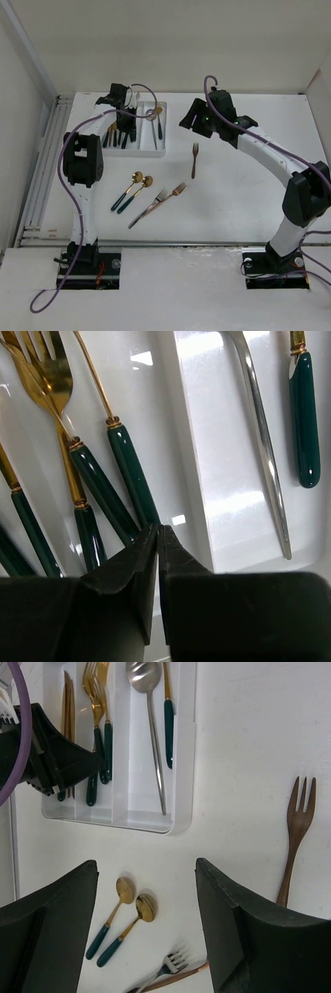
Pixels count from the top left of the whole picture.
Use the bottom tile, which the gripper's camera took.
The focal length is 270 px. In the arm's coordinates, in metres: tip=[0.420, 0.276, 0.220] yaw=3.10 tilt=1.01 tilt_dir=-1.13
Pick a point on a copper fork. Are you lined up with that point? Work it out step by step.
Copper fork: at (296, 834)
Going straight down, the gripper lands at: (253, 842)
Offset right in the image ≈ 0.043 m
Offset up in the image ≈ 0.009 m
Image right, in the arm's axes = (cos(yaw), sin(yaw)) = (cos(3.10), sin(3.10)) = (-0.999, 0.042)
Image up, in the arm's axes = (-sin(yaw), cos(yaw)) = (-0.042, -0.999)
Move = offset right * image right + offset up * image up = 0.043 * (-0.999, 0.042) + 0.009 * (-0.042, -0.999) = (-0.043, -0.007) m
Goal = tip + move = (0.420, 0.276) + (-0.043, -0.007) = (0.377, 0.269) m
Length of the move = sqrt((-0.043)^2 + (-0.007)^2) = 0.044 m
Lined up (within 0.02 m)? 0.044 >= 0.02, so no
